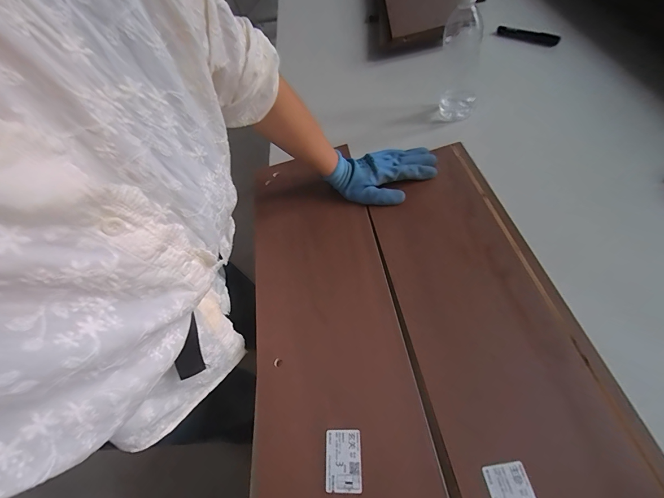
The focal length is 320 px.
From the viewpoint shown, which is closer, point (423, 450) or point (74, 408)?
point (74, 408)

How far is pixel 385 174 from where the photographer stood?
550 millimetres

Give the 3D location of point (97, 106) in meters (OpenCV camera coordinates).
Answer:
(-0.130, -0.079, 0.178)

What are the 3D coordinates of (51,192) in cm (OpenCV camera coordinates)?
(-13.2, -2.6, 15.1)

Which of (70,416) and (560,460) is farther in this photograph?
(560,460)

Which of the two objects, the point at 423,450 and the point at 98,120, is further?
the point at 423,450

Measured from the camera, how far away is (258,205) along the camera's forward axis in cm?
63.5

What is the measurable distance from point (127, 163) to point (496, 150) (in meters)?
1.10

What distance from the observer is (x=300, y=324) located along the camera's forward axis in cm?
46.8

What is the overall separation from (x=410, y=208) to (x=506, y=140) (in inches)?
27.78

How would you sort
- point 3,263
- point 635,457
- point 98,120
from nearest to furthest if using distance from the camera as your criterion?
point 3,263 < point 98,120 < point 635,457

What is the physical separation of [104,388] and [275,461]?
0.837 feet

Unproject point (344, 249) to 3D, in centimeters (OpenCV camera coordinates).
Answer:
(2.0, 0.1, 52.1)

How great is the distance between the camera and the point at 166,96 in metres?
0.22

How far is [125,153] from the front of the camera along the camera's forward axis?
19.8cm

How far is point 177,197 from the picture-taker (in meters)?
0.24

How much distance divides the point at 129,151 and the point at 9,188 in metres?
0.07

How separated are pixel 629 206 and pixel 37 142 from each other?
0.94m

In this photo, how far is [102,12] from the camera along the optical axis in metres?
0.17

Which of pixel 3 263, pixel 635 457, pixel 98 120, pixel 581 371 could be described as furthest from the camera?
pixel 581 371

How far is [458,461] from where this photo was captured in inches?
13.56

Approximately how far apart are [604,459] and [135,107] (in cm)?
50.0

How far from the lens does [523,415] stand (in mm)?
346
